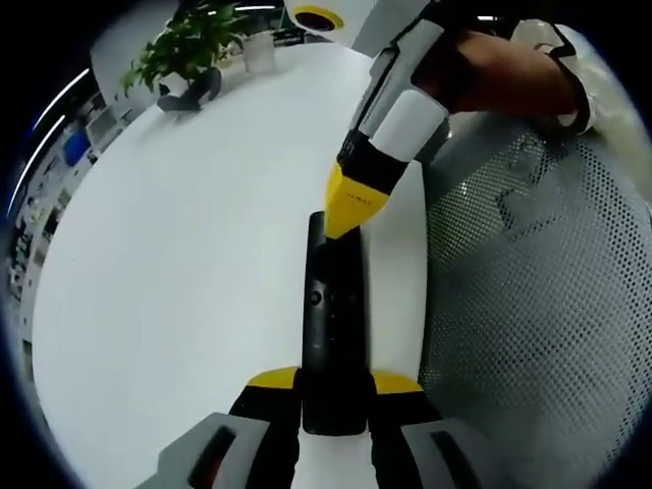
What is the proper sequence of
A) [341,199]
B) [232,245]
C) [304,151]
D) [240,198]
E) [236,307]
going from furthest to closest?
[304,151] > [240,198] > [232,245] > [236,307] > [341,199]

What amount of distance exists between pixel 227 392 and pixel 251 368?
28 millimetres

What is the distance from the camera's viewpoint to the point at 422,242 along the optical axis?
16.3 cm

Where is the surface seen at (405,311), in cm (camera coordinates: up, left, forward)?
(-3.5, -4.8, 14.1)

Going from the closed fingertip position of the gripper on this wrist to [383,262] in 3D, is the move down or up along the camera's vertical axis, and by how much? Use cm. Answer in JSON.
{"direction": "up", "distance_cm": 5.0}

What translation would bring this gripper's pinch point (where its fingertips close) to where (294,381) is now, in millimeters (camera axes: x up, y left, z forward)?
(-6, 17, -36)

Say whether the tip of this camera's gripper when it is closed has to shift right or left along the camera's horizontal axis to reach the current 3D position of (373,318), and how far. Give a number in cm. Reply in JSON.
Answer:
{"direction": "right", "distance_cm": 2.7}

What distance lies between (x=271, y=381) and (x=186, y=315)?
105mm

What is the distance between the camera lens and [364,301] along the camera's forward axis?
0.14 m

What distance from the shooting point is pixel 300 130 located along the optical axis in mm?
239

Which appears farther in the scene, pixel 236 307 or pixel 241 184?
pixel 241 184

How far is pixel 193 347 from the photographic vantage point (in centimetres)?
12.8

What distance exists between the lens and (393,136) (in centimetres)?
7.4

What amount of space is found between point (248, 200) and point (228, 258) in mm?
61

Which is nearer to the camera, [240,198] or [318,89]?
[240,198]

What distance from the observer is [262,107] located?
28.6 centimetres

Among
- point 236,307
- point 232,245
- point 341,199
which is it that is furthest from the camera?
point 232,245

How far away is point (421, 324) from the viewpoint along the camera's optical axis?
13.7 cm

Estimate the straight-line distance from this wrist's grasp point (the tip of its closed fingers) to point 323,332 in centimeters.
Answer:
0.9

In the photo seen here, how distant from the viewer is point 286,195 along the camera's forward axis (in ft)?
0.61

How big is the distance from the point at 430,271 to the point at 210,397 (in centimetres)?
19.3

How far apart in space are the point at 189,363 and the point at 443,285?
20.0cm

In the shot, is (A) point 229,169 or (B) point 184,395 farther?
(A) point 229,169

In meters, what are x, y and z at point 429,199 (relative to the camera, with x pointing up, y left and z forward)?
(0.058, -0.087, 0.184)

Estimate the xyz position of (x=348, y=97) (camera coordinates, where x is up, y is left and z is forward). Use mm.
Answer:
(285, -21, 295)

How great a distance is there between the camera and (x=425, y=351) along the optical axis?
0.13 m

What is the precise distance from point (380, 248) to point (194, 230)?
171 mm
